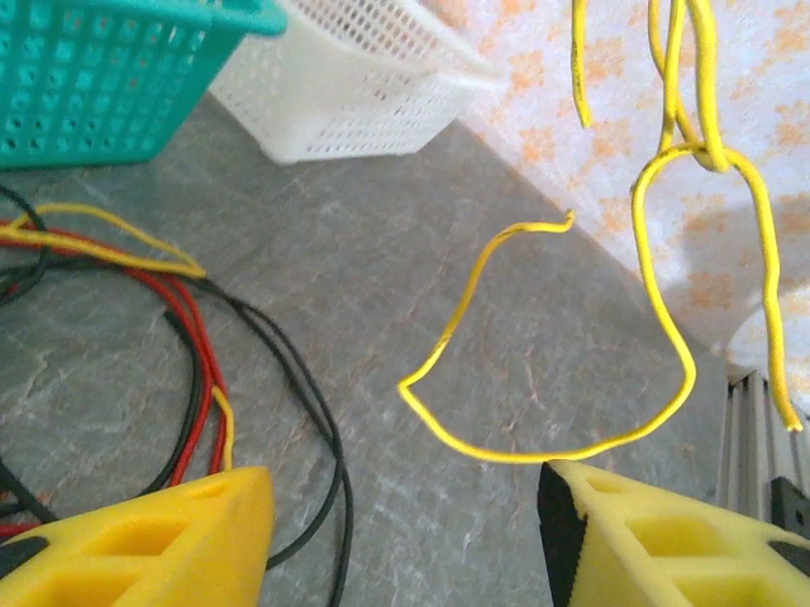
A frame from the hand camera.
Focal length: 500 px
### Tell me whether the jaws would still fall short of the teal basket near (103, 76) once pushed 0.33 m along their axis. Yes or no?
No.

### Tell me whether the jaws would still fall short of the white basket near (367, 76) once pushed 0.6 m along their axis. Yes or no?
No.

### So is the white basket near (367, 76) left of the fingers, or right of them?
Left.

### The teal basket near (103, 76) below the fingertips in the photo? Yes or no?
No.

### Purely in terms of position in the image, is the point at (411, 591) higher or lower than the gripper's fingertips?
Lower.

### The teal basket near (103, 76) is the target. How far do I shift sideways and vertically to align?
0.129 m left; 0.068 m up.

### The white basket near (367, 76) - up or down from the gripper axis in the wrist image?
Up.

